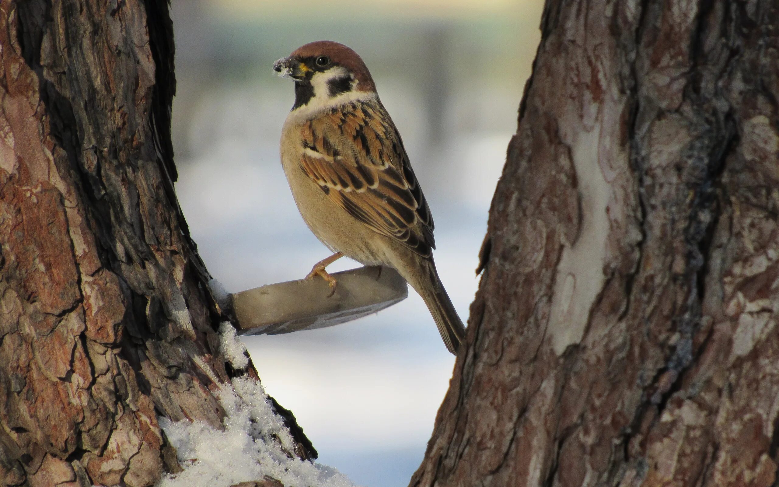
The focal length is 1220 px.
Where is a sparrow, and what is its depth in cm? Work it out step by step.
Location: (358, 176)
Endpoints: (297, 50), (451, 351)
Apparent span = √((451 - 297)² + (351 - 50)²) = 338 px
Real span ≈ 12.8 cm
Distance from the camera = focal length × real span / apparent span = 1220 × 12.8 / 338 = 46.2 cm
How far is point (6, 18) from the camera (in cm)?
32.7
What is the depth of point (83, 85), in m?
0.342
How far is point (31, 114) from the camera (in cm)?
32.8
